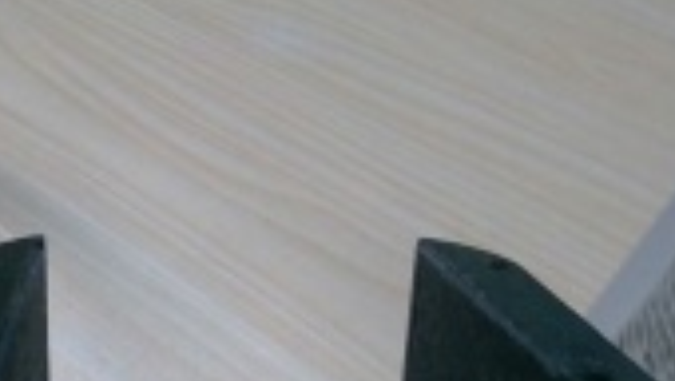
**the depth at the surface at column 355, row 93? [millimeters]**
354 millimeters or so.

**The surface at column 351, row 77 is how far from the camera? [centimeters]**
That's 36.1 centimeters.

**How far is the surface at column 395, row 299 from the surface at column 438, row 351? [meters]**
Roughly 0.182 meters.

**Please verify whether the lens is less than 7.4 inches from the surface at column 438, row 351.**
Yes

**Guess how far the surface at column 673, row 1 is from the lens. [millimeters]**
Its depth is about 462 millimeters.

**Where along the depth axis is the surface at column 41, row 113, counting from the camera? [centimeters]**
I'd say 30.6 centimeters.

